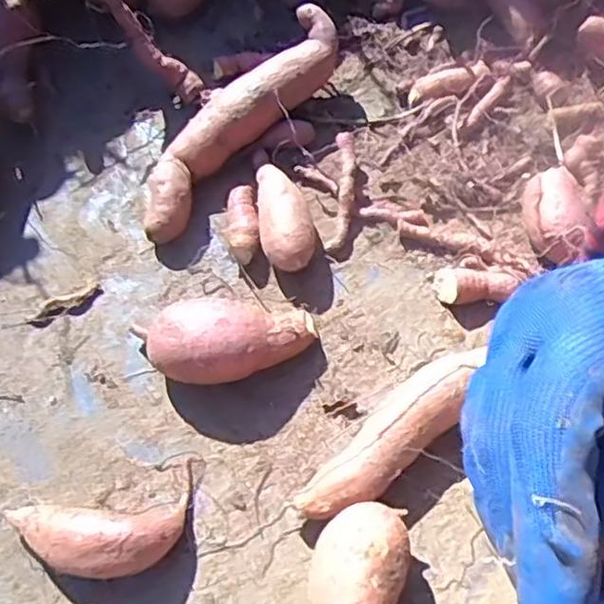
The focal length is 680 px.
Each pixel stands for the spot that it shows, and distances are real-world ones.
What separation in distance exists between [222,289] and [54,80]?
0.218 metres

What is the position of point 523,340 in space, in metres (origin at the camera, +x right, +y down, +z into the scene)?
(0.066, 0.011, 0.199)

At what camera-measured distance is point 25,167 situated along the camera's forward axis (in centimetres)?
48.9

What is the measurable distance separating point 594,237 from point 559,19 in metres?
0.314

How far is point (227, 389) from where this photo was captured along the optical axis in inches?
16.55

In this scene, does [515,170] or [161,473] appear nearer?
[161,473]

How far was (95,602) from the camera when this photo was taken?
1.219ft

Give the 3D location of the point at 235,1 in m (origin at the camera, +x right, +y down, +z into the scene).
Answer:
(-0.054, -0.248, 0.546)

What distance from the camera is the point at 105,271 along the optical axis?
0.462 metres

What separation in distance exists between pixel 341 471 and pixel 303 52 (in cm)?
28.9

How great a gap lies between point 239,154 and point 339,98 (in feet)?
0.301

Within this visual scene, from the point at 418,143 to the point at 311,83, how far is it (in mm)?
90

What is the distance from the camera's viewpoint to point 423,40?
0.521m

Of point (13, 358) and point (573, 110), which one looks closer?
point (13, 358)

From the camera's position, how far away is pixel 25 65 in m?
0.500

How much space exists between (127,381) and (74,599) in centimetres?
11.8

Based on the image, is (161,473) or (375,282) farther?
(375,282)

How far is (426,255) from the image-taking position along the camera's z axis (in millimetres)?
450

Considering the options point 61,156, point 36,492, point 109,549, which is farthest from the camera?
point 61,156

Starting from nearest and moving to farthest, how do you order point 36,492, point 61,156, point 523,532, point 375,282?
point 523,532 < point 36,492 < point 375,282 < point 61,156

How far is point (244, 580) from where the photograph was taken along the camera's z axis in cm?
37.4

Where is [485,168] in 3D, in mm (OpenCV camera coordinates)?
(130, -95, 465)

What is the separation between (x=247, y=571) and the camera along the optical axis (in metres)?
0.376
